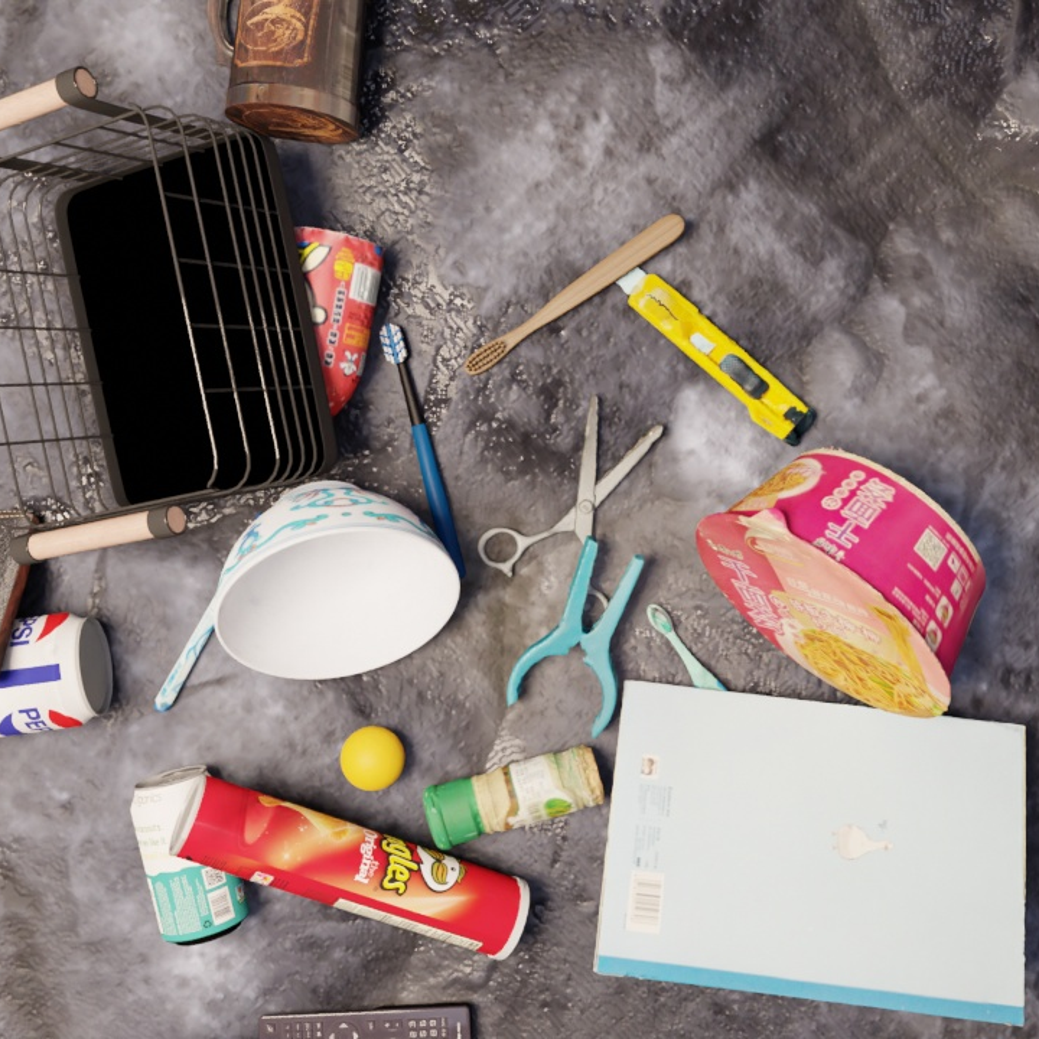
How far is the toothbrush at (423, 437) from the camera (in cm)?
84.2
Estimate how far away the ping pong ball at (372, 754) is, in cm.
83.5
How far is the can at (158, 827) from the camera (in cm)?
82.5
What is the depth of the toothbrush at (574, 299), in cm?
83.5
